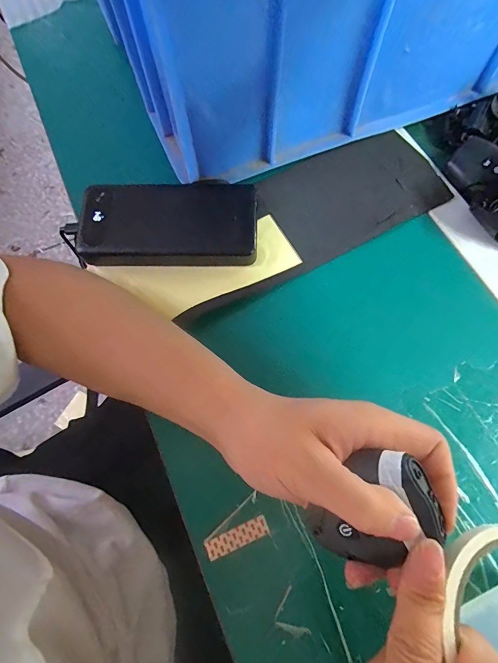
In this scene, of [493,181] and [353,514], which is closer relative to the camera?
[353,514]

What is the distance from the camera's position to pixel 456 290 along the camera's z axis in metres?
0.303

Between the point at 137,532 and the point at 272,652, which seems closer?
the point at 272,652

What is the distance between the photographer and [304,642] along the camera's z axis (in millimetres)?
224

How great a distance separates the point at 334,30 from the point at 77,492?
51.2 centimetres

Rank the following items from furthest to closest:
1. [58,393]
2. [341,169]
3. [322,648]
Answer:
[58,393]
[341,169]
[322,648]

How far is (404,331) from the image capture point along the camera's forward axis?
291 mm

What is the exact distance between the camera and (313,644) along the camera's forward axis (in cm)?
22.3

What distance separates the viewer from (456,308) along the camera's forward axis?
0.297m

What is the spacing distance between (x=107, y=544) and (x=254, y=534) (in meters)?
0.231

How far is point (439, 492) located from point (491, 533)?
1.01 inches

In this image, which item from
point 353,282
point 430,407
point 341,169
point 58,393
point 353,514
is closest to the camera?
point 353,514

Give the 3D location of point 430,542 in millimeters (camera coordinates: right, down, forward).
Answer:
(78, 91, 152)

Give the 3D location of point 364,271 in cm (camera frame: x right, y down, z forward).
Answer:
(10.0, -5.2, 30.8)

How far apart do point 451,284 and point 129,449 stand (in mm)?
403

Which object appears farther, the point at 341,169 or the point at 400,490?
the point at 341,169

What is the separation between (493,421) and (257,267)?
0.221 m

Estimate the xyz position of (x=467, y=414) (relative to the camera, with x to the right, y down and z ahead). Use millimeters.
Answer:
(165, 63, 267)

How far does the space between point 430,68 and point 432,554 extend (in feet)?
1.308

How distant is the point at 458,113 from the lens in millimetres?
367

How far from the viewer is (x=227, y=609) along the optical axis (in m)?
0.232

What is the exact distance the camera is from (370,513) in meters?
0.146

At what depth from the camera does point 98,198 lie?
0.318 metres
